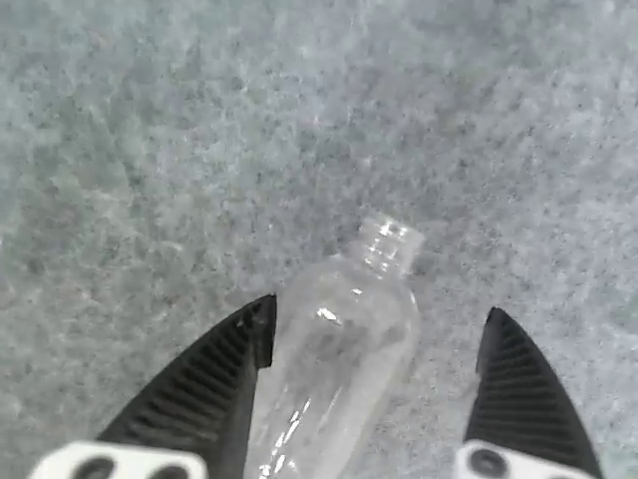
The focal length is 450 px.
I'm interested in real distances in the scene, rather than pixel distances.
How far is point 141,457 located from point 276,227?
85 mm

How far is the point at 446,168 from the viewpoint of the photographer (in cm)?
15.7

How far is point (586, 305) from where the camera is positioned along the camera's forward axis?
0.186m

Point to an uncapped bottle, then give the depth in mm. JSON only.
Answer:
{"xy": [345, 340], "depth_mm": 160}

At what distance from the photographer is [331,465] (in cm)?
16.9

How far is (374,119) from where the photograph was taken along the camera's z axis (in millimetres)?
148

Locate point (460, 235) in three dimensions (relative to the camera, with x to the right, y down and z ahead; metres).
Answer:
(0.048, -0.002, 0.164)

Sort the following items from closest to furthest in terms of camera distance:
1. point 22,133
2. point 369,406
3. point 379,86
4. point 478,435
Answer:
point 478,435 → point 22,133 → point 379,86 → point 369,406

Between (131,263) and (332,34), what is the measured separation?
9.5 centimetres

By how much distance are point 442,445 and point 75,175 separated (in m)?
0.166

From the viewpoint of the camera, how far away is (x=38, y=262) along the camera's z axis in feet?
0.437

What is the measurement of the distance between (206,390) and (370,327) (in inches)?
3.10

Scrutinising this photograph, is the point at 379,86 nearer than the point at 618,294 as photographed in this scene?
Yes

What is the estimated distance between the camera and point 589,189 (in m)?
0.175

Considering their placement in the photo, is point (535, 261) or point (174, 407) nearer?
point (174, 407)

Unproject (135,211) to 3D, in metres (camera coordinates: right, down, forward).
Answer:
(-0.058, -0.009, 0.136)

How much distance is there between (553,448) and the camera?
0.079 meters

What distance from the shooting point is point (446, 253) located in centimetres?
16.4
